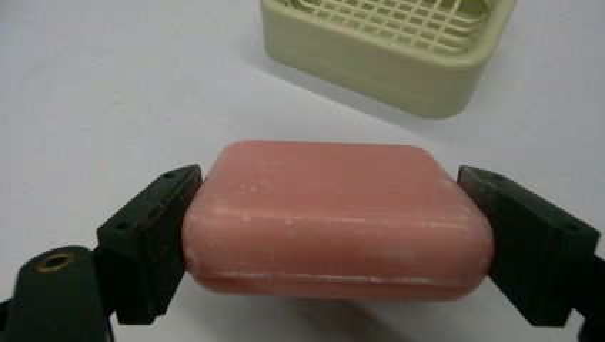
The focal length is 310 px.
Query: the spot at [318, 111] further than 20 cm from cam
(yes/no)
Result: no
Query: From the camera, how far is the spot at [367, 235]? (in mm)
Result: About 68 mm from the camera.
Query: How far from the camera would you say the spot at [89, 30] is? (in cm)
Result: About 21.4 cm from the camera.
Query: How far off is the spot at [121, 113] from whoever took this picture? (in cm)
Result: The depth is 17.4 cm.
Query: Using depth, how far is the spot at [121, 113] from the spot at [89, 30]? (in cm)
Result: Around 9.0 cm.
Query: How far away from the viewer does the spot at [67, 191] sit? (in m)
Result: The depth is 0.151 m.
